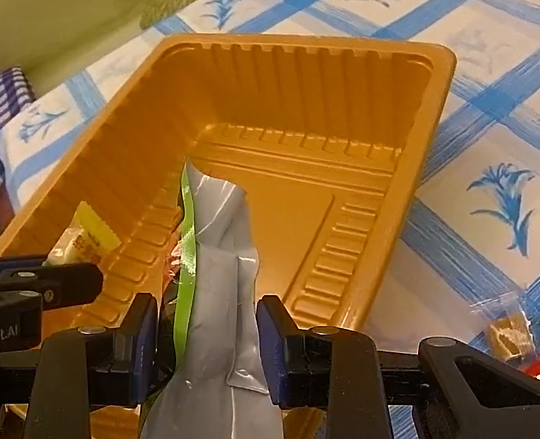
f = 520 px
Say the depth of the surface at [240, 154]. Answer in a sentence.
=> The camera is separated from the surface at [240, 154] by 36.5cm.
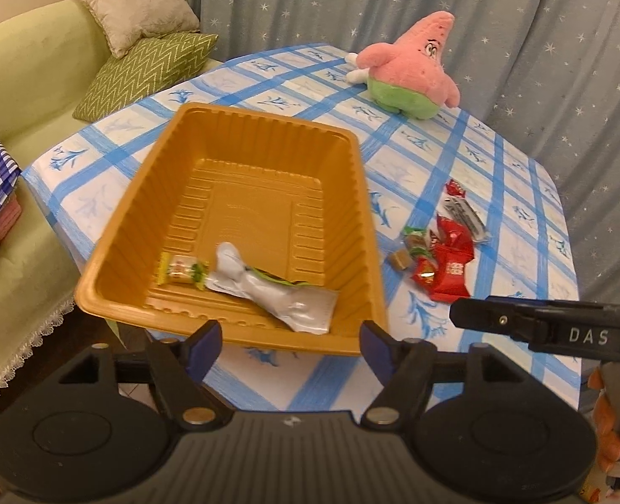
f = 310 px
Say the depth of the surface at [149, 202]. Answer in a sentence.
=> The camera is separated from the surface at [149, 202] by 24.5cm.
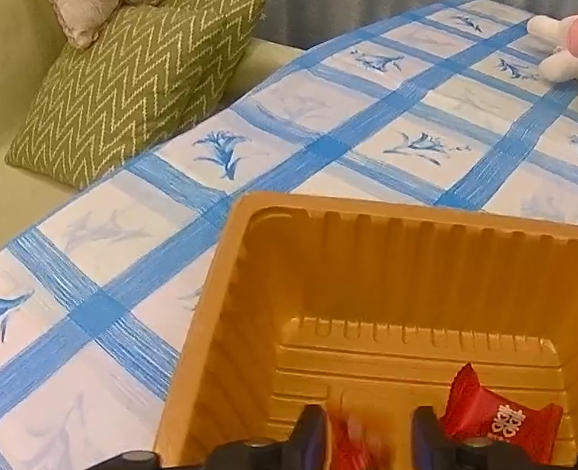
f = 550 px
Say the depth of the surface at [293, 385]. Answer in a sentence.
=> The camera is separated from the surface at [293, 385] by 27.1cm.
